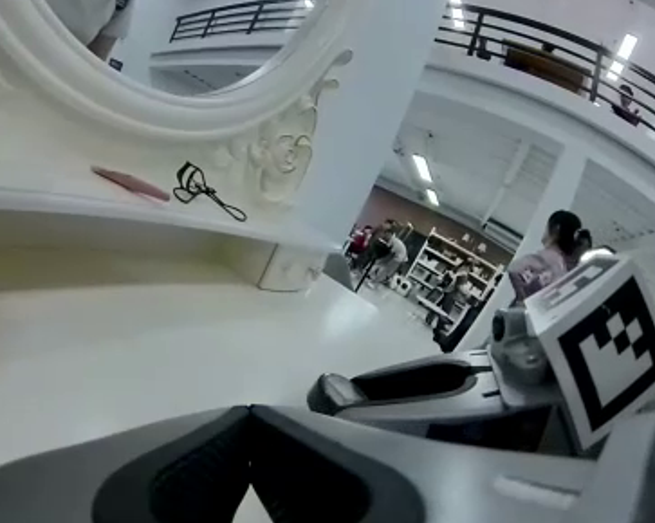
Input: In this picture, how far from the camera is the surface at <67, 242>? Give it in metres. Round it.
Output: Approximately 0.19m
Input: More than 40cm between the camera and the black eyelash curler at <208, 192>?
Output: No
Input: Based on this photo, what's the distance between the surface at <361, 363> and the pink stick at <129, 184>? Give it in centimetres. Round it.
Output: Approximately 32cm
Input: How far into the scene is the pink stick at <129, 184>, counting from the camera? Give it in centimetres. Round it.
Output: Approximately 18cm
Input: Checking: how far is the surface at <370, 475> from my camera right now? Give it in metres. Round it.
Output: Approximately 0.06m
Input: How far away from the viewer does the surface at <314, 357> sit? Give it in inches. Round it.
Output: Approximately 11in
